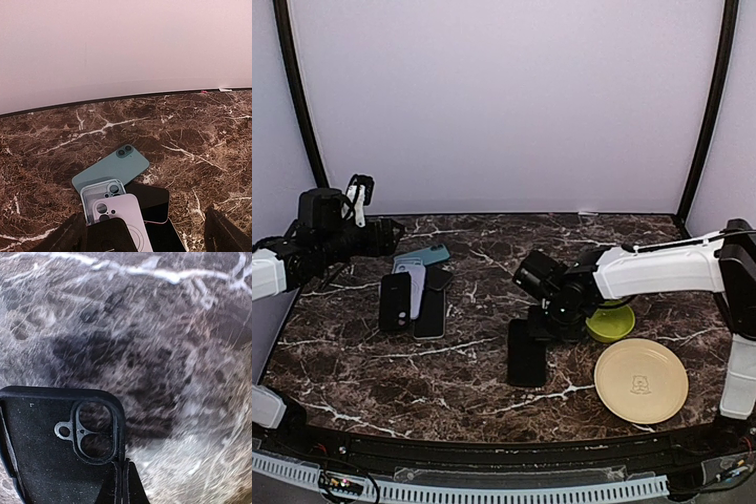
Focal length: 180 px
> can u tell if the dark phone seen at x=149, y=202 is left or right of gripper
right
> can u tell if the teal phone seen at x=112, y=166 is left or right of gripper
left
> can u tell if the lilac case seen at x=130, y=209 is left or right of gripper
left
> can u tell if the grey-blue case seen at x=100, y=193 is left or right of gripper
left
> how far in front of the tool tip is the lilac case seen at x=130, y=209, along the approach
[cm]
12.6
> gripper pushed 10 centimetres where it points... still short of the teal phone seen at x=112, y=166?
Yes
> Could you estimate how far the dark phone seen at x=149, y=202 is from the camera, in cm?
30.0
